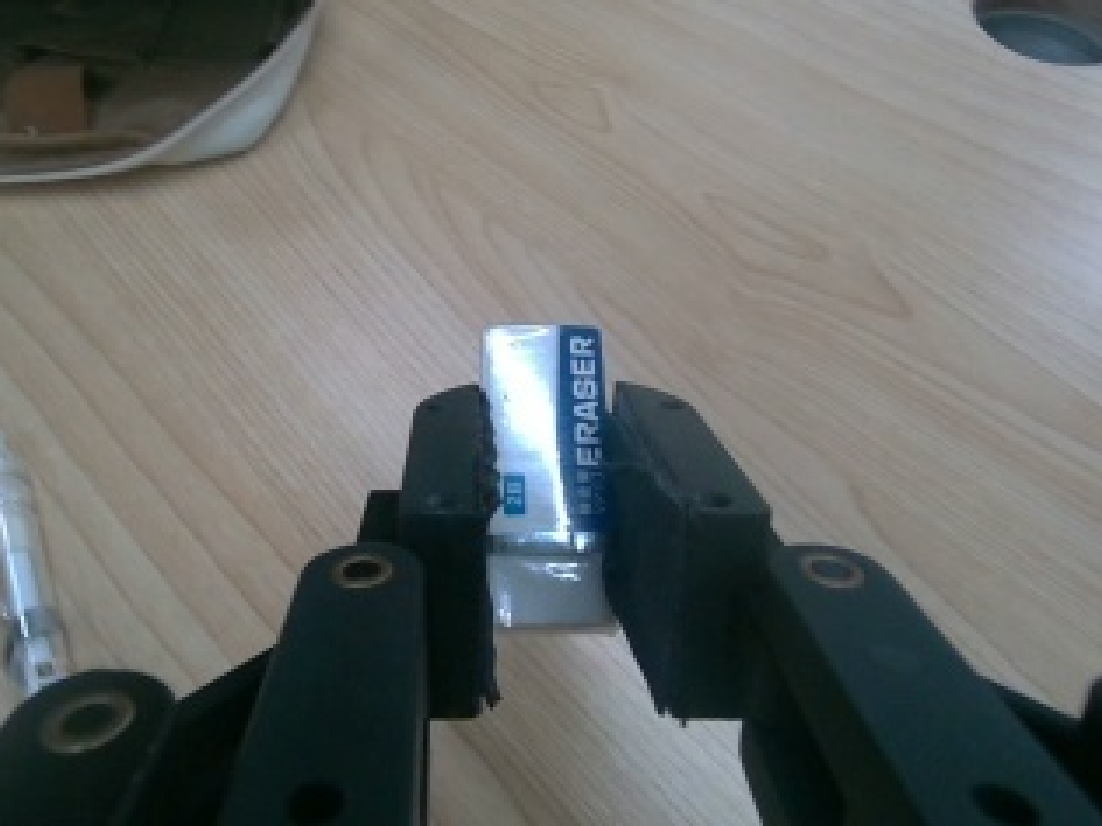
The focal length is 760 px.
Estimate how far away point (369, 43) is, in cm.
25.2
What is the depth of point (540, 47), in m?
0.244
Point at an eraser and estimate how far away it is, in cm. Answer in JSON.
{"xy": [547, 446], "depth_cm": 8.9}
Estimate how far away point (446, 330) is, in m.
0.196
